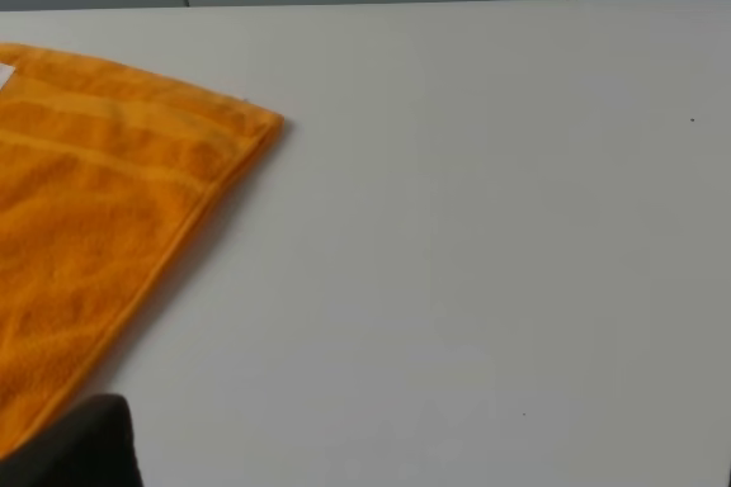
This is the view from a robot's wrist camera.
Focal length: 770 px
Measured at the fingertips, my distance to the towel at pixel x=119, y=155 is 444 mm.
